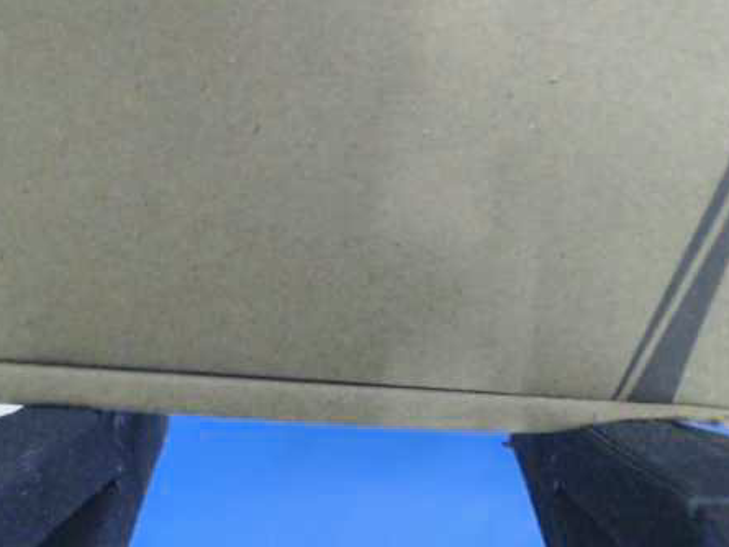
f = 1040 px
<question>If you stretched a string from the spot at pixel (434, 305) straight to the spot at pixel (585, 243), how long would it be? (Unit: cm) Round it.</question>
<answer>The spot at pixel (434, 305) and the spot at pixel (585, 243) are 2 cm apart.</answer>
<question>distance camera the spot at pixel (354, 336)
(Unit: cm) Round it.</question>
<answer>The spot at pixel (354, 336) sits 12 cm from the camera.</answer>
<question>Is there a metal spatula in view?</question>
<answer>no</answer>
